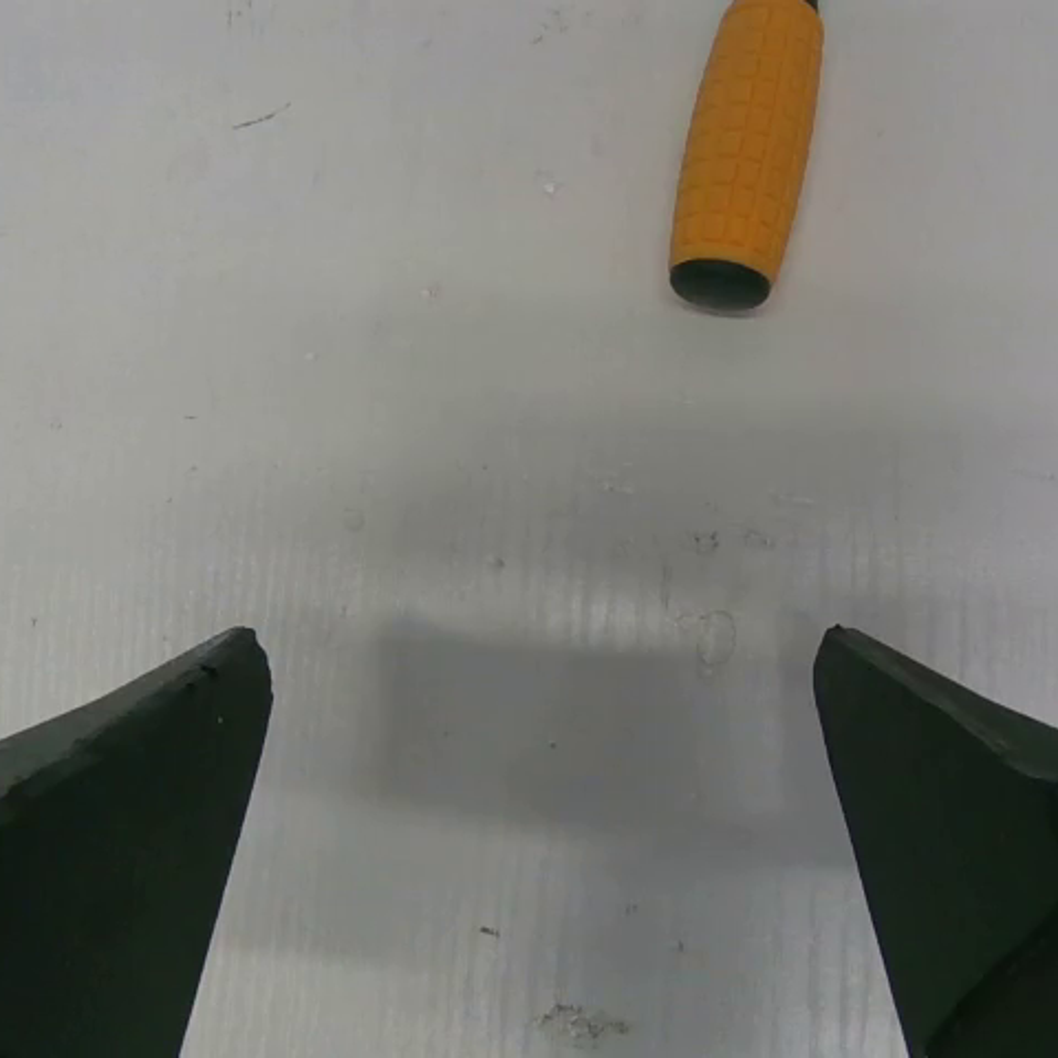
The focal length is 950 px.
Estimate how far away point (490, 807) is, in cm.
18.5
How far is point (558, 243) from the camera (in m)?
0.19
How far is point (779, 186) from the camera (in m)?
0.17
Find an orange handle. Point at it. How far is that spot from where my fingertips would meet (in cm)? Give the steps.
Where the fingertips would meet: pixel (545, 652), depth ≈ 14.9 cm
Orange handle: pixel (754, 109), depth ≈ 16.8 cm
Ahead = object depth - fingertip depth = 16.8 - 14.9 = 1.9 cm
Right of the fingertips ≈ 3.7 cm
Down from the fingertips ≈ -9.4 cm
Straight-line distance = √(ahead² + right² + down²) = √(1.9² + 3.7² + (-9.4)²) = 10.3 cm
